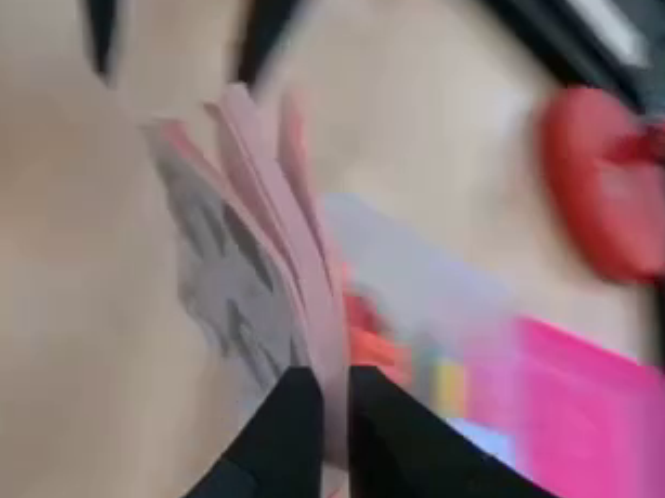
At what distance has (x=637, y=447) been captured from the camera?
0.408 m

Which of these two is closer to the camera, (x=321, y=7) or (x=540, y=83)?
(x=321, y=7)

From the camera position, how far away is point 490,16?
1.661 ft

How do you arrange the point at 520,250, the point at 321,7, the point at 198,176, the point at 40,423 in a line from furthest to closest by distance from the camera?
the point at 520,250, the point at 321,7, the point at 40,423, the point at 198,176

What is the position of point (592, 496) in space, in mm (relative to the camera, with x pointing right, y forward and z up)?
(137, 384, -132)

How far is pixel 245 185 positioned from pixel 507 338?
9.16 inches

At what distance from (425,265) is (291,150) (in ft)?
0.621

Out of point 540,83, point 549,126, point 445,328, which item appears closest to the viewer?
point 445,328

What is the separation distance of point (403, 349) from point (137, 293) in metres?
0.134

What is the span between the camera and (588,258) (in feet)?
1.593

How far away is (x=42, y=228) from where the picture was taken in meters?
0.222

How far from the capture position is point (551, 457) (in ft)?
1.224

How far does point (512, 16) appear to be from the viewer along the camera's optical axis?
0.512m

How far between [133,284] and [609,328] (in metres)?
0.353

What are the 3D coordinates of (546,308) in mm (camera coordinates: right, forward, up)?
(127, 436, -36)

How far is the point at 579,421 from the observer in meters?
0.398

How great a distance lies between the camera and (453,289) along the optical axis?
33.3 cm

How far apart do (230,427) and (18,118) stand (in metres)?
0.130

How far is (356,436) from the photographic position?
0.089 meters

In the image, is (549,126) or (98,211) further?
(549,126)

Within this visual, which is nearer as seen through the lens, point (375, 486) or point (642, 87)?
point (375, 486)

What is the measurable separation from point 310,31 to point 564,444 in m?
0.253

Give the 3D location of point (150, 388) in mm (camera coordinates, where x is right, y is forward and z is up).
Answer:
(-62, 232, -47)
